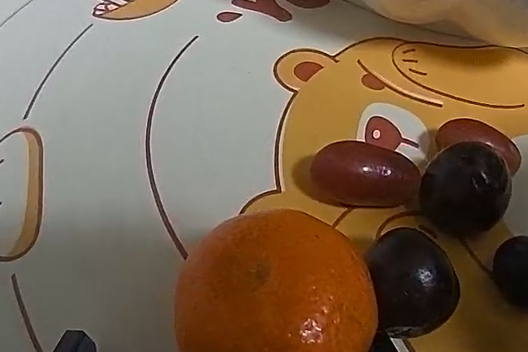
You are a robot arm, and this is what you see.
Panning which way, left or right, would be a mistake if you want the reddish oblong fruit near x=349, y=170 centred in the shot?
left
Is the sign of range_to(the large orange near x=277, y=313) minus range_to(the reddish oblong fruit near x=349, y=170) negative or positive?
negative
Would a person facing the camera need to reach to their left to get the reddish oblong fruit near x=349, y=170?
yes
